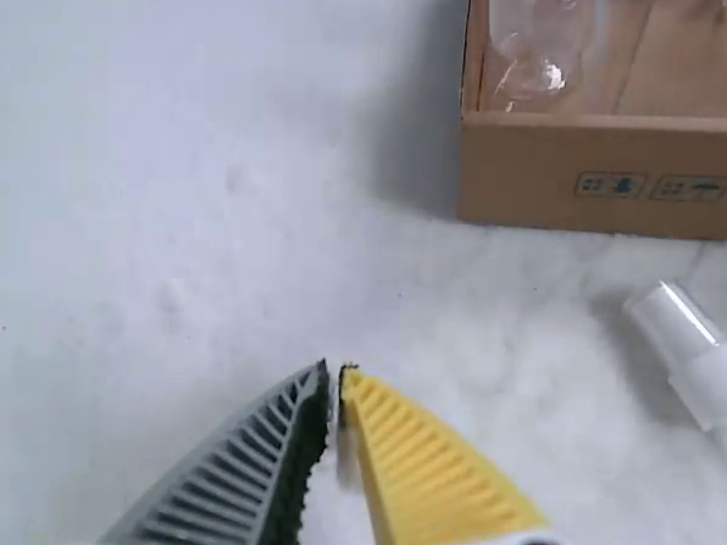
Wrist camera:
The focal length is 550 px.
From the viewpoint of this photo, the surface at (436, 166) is 20.4 centimetres away.
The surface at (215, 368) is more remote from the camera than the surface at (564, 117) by 4.4 centimetres.
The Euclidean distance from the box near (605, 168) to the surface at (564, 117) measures 2.1 centimetres.
